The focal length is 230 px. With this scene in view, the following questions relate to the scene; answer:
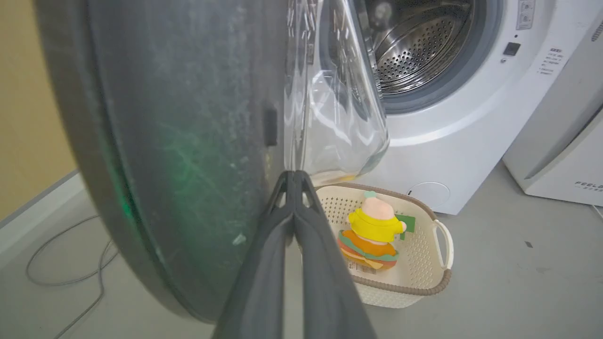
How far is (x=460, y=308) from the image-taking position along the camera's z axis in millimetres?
501

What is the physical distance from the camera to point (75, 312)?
46.4 centimetres

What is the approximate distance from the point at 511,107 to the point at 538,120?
489 mm

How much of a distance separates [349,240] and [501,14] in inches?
20.85

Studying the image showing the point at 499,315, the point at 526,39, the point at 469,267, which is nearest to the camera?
the point at 526,39

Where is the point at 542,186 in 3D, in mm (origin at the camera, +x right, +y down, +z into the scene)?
(827, 77, 734)

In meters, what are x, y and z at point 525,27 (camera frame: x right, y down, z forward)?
(0.404, -0.244, 0.378)

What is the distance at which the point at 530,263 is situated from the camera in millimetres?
585

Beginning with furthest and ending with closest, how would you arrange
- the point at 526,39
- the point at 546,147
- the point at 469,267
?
the point at 546,147
the point at 469,267
the point at 526,39

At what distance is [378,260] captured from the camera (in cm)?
51.9

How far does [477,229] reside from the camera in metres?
0.67

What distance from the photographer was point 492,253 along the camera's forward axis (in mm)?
608

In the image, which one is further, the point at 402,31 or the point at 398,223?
the point at 402,31

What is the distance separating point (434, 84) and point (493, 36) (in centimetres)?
12.9

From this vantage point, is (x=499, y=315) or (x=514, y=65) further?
(x=499, y=315)

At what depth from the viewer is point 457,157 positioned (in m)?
0.55

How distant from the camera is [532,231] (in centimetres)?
66.3

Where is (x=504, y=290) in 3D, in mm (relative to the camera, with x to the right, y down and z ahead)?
(503, 310, 533)

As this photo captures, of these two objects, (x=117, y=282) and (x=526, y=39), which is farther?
(x=117, y=282)

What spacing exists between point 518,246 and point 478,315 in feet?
0.93

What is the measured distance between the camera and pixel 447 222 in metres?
0.68

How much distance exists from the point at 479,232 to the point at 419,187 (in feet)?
0.81

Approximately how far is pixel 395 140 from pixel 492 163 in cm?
23.9
